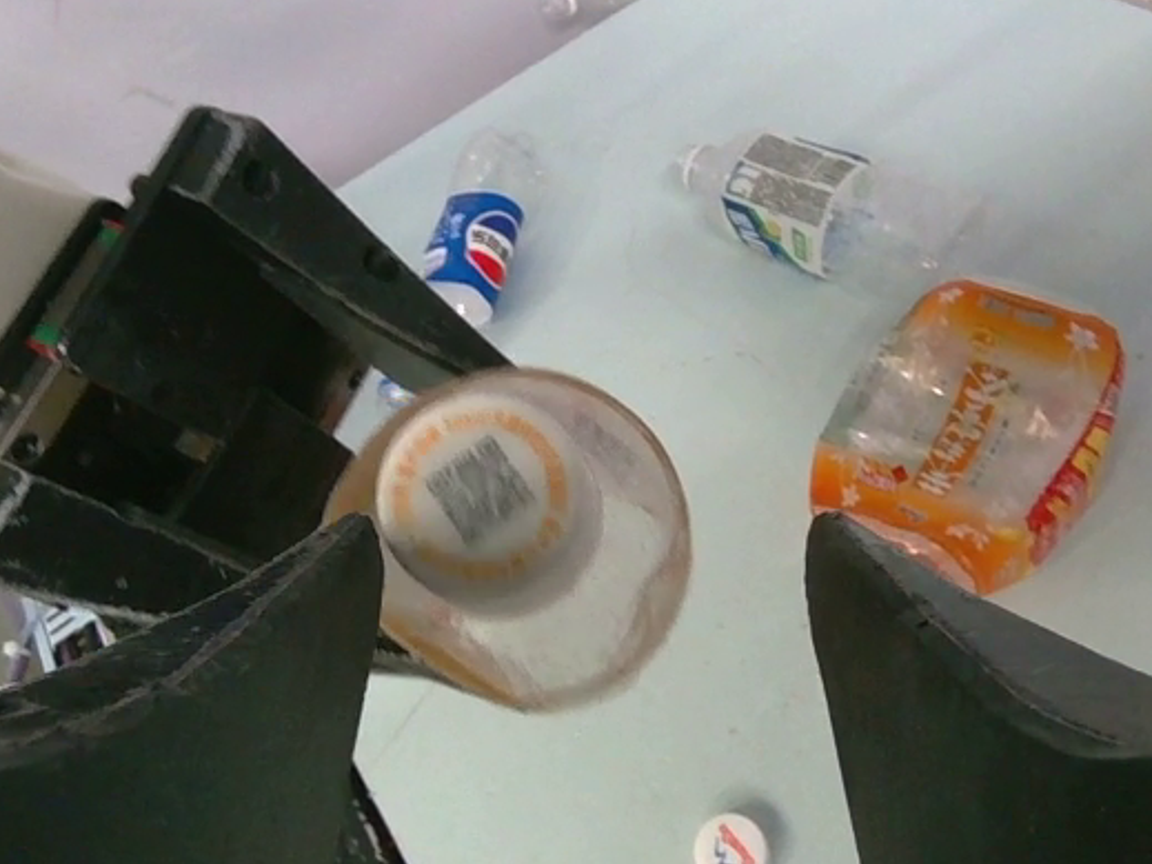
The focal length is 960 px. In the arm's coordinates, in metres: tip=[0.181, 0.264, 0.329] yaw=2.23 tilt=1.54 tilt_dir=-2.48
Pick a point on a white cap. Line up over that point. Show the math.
White cap: pixel (733, 847)
Where the gripper would land: (589, 535)
Gap right in the picture ≈ -0.020 m, ignoring height (the point only appears right of the landing spot because of the viewpoint)
Gap up in the picture ≈ 0.028 m, ignoring height (the point only appears below the landing spot because of the viewpoint)
Picture right, in the arm's axes = (cos(yaw), sin(yaw)) = (cos(2.23), sin(2.23)) = (-0.612, 0.790)
Picture up, in the arm's axes = (-sin(yaw), cos(yaw)) = (-0.790, -0.612)
Move = gap right × picture right + gap up × picture up = -0.020 × (-0.612, 0.790) + 0.028 × (-0.790, -0.612) = (-0.010, -0.033) m
Goal = tip + move = (0.181, 0.264) + (-0.010, -0.033) = (0.171, 0.231) m
Length of the move = √((-0.010)² + (-0.033)²) = 0.034 m
Lined up to begin with (within 0.02 m)? 0.034 ≥ 0.02, so no
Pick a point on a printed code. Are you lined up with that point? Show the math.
Printed code: pixel (478, 487)
Where the gripper would land: (589, 535)
Gap right in the picture ≈ -0.009 m
Gap up in the picture ≈ -0.005 m, ignoring height (the point only appears above the landing spot because of the viewpoint)
Picture right, in the arm's axes = (cos(yaw), sin(yaw)) = (cos(2.23), sin(2.23)) = (-0.612, 0.790)
Picture up, in the arm's axes = (-sin(yaw), cos(yaw)) = (-0.790, -0.612)
Move = gap right × picture right + gap up × picture up = -0.009 × (-0.612, 0.790) + (-0.005) × (-0.790, -0.612) = (0.009, -0.004) m
Goal = tip + move = (0.181, 0.264) + (0.009, -0.004) = (0.190, 0.260) m
Length of the move = √(0.009² + (-0.004)²) = 0.010 m
Lined up (within 0.02 m)? 0.010 < 0.02, so yes
